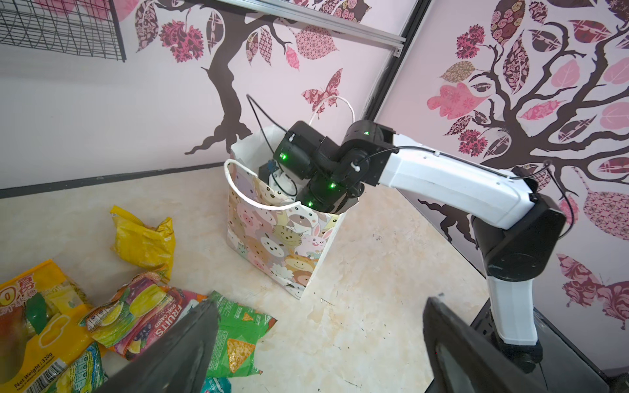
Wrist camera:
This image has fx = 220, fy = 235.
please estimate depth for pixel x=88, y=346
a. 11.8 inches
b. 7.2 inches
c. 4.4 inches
a

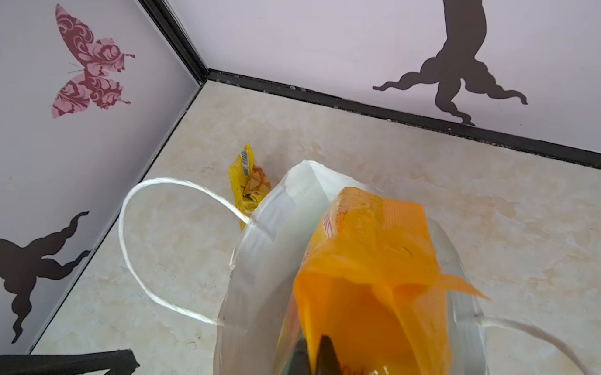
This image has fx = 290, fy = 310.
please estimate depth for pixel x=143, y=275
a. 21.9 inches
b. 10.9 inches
a

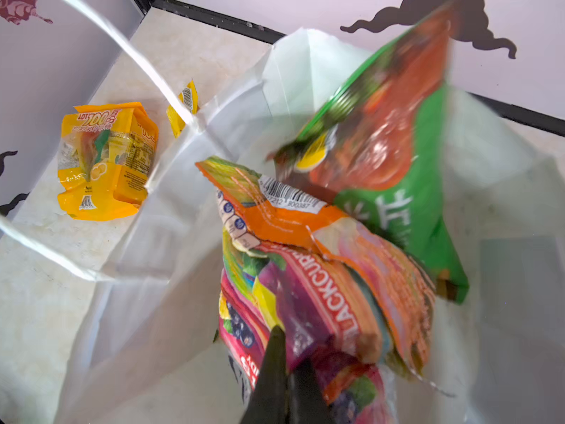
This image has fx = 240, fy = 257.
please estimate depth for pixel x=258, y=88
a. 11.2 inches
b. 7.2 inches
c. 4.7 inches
c

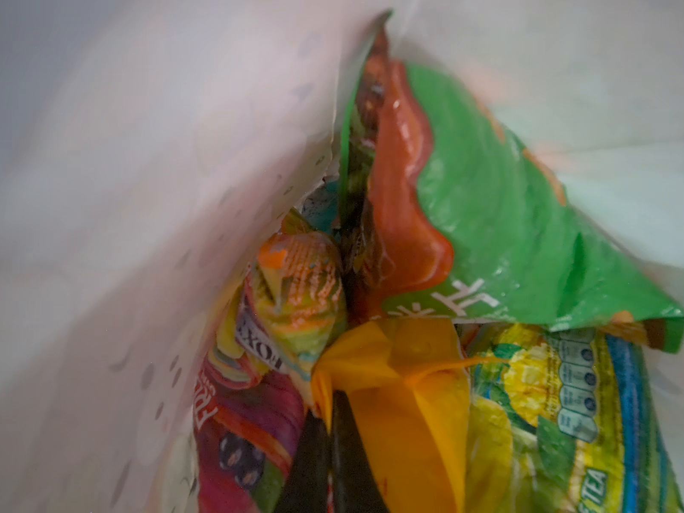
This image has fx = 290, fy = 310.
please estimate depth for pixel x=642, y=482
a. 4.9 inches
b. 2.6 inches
a

